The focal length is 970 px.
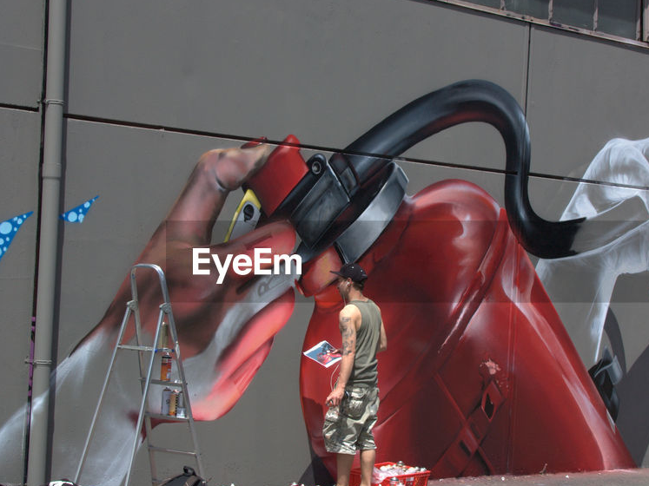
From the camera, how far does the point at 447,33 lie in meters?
9.64

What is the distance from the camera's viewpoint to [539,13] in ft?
34.1

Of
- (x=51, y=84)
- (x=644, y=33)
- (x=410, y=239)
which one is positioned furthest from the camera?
(x=644, y=33)

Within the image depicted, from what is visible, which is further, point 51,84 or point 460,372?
point 460,372

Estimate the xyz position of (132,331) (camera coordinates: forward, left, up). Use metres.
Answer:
(7.94, 1.58, -0.73)

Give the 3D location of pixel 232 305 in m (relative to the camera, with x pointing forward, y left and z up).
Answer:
(8.39, 0.80, -0.55)

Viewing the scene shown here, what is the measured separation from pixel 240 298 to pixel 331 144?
1.69 metres

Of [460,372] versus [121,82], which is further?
[460,372]

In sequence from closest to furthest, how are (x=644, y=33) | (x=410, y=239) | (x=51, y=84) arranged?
(x=51, y=84)
(x=410, y=239)
(x=644, y=33)

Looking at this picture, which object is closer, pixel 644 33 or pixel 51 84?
pixel 51 84

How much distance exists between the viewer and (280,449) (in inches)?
337

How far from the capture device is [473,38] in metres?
9.82

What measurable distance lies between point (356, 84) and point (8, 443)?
440 cm

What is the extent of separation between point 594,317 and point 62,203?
6.01m

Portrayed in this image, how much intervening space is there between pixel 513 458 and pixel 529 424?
40 cm

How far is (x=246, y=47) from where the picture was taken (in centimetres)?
849

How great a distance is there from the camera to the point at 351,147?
9048 mm

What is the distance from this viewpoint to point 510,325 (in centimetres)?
1000

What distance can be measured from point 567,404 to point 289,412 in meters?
3.43

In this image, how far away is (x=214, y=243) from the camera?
8322 mm

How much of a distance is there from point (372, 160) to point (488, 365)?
8.10ft

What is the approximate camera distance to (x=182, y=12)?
8.18 metres

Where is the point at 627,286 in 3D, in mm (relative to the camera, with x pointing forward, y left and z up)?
(10971, -3454, -500)
